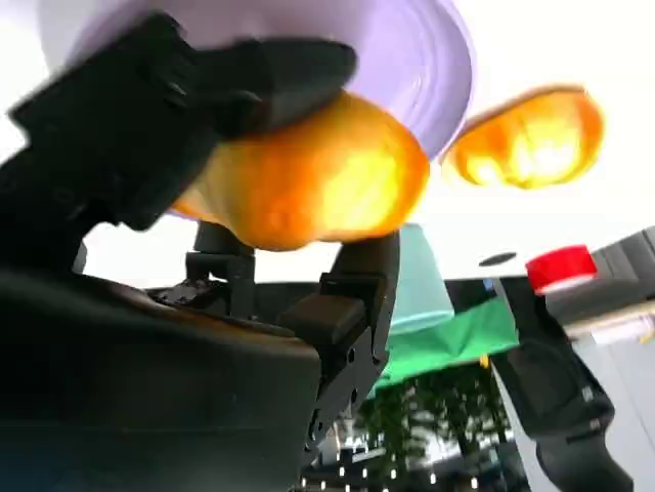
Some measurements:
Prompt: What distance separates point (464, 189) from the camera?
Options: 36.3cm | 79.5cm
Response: 36.3cm

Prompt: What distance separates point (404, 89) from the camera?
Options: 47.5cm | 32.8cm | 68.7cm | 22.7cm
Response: 22.7cm

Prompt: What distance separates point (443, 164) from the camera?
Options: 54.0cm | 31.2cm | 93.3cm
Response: 31.2cm

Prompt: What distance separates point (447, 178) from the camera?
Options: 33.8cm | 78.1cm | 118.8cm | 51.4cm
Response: 33.8cm

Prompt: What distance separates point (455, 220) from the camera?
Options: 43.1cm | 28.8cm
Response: 43.1cm

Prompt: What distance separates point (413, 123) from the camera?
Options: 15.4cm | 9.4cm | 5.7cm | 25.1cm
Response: 25.1cm

